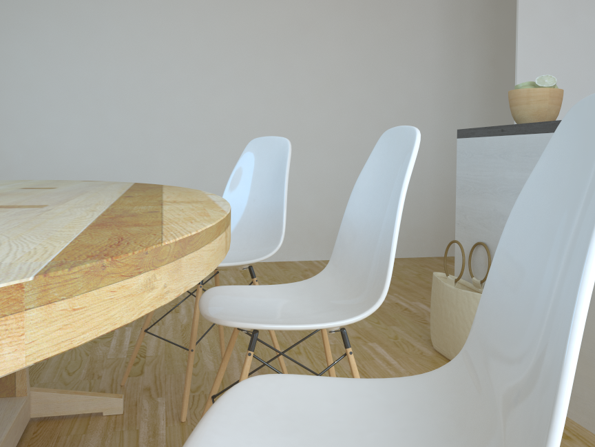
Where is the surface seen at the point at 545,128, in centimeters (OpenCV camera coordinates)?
(84, -32, 203)

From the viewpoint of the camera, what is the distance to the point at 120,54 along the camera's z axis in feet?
14.5

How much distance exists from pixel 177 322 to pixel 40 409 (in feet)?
3.78

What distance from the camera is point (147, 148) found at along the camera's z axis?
4533 millimetres

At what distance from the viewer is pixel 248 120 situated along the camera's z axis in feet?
15.3

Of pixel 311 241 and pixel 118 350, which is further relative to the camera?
pixel 311 241

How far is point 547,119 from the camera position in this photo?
2.30 metres

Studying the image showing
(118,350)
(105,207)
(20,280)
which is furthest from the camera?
(118,350)

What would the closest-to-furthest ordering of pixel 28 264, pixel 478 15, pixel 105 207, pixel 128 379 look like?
pixel 28 264, pixel 105 207, pixel 128 379, pixel 478 15

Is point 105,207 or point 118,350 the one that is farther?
point 118,350

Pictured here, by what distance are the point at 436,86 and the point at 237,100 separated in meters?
1.66

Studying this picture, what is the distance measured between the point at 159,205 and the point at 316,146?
3.73 metres

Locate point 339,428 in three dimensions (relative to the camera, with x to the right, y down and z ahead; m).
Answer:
(0.06, 0.28, 0.86)

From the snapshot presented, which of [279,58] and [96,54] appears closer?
[96,54]

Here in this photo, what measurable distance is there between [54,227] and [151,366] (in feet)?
5.77

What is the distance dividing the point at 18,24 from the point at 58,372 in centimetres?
292

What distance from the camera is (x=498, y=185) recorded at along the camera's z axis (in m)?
2.33

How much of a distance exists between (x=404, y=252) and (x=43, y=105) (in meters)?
3.01

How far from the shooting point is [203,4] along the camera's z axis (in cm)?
450

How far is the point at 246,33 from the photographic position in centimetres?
459

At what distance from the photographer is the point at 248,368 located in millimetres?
1352

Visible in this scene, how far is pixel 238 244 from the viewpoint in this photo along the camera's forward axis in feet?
7.66

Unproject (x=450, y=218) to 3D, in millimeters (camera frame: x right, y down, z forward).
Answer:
(1283, -45, 5118)
